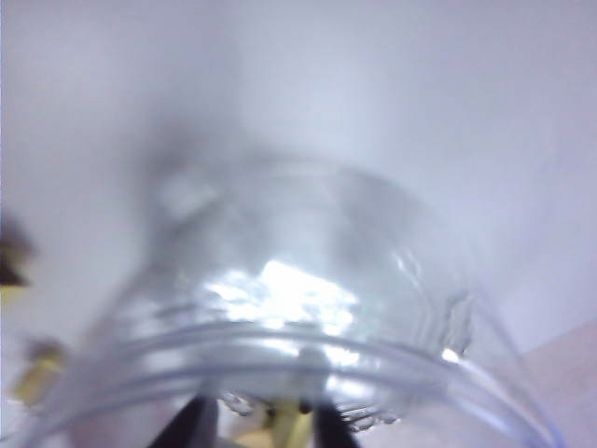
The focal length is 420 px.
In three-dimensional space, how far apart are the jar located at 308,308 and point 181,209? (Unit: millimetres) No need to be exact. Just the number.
45
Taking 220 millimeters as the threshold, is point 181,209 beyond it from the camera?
No
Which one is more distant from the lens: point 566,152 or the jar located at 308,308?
jar located at 308,308
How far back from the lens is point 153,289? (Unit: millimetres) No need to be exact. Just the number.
124
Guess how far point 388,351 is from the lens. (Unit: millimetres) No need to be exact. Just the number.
132
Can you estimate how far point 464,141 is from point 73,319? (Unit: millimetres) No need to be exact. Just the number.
128
